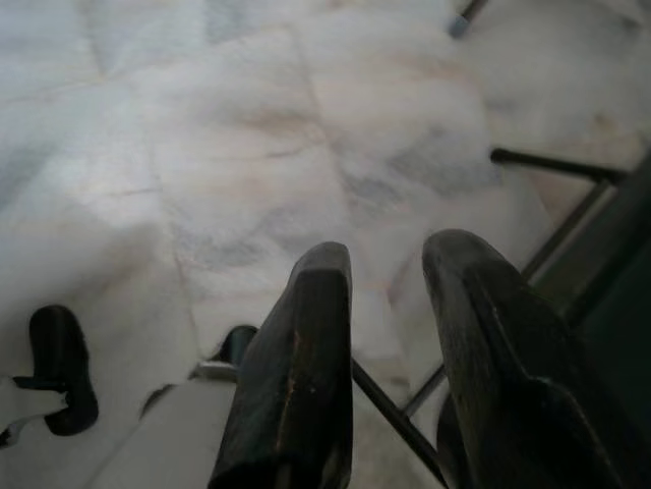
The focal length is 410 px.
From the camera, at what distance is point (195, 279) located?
0.66 m

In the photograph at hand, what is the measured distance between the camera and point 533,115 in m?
0.79

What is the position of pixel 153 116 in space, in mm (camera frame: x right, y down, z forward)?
(-277, -196, 664)

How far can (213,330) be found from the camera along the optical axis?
0.66m

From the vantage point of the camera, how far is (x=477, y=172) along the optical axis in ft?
2.38

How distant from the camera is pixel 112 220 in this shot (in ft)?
2.13

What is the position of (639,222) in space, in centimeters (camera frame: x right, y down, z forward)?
(23.6, -1.2, 30.7)

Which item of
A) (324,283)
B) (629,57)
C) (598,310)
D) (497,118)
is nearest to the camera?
(324,283)

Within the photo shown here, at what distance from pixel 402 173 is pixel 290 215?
0.665 feet

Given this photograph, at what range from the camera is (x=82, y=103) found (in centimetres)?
65.5

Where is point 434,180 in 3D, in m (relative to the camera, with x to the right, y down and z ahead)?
(0.189, -0.099, 0.708)

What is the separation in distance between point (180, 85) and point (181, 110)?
4.2cm

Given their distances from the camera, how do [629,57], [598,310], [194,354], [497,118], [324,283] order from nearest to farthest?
[324,283] < [598,310] < [194,354] < [497,118] < [629,57]

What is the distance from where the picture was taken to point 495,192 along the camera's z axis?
0.73 m

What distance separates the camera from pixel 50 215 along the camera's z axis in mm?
643

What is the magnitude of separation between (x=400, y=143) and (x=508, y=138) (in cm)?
21.5

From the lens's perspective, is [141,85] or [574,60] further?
[574,60]

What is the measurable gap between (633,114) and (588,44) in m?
0.17

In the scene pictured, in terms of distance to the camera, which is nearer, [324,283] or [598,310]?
[324,283]

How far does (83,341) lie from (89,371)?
4.7cm

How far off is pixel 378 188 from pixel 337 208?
0.08m

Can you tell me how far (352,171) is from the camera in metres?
0.69

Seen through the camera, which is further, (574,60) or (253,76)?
(574,60)
